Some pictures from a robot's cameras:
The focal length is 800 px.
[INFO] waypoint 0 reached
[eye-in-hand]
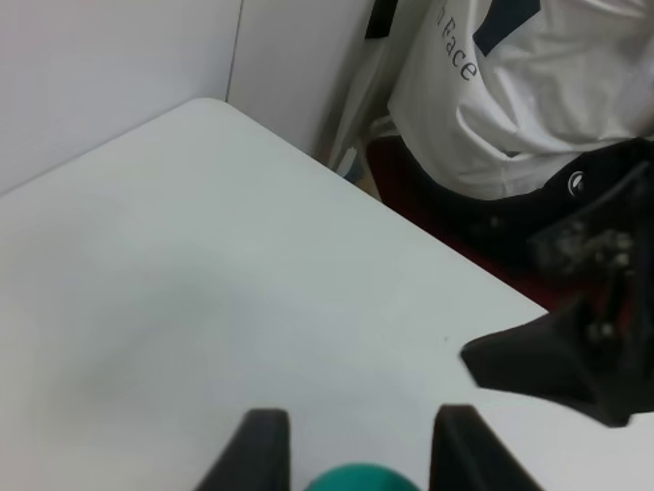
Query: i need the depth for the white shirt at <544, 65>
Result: ~77.2cm
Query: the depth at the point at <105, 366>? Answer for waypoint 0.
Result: ~48.4cm
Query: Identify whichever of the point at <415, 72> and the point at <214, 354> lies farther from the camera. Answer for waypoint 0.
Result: the point at <415, 72>
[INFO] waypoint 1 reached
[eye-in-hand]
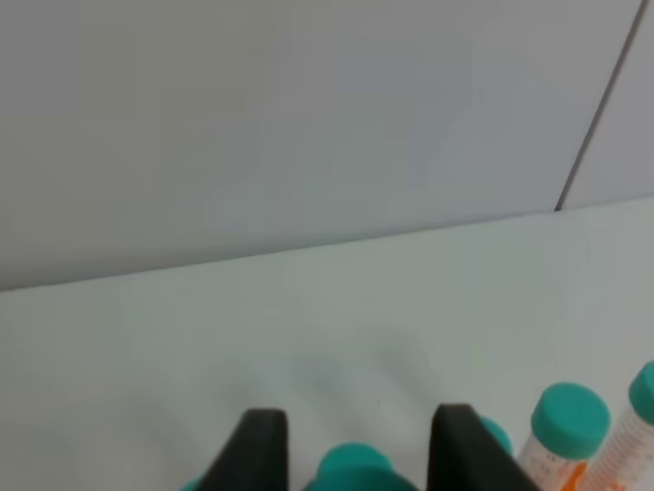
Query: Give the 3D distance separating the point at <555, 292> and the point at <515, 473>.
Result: ~39.9cm
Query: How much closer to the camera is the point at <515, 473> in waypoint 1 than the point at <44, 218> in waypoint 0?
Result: 46.2cm
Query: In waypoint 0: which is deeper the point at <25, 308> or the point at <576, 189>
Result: the point at <576, 189>
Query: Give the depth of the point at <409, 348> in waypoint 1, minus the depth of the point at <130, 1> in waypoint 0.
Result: -10.6cm
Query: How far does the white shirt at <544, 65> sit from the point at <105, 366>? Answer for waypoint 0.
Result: ~50.8cm
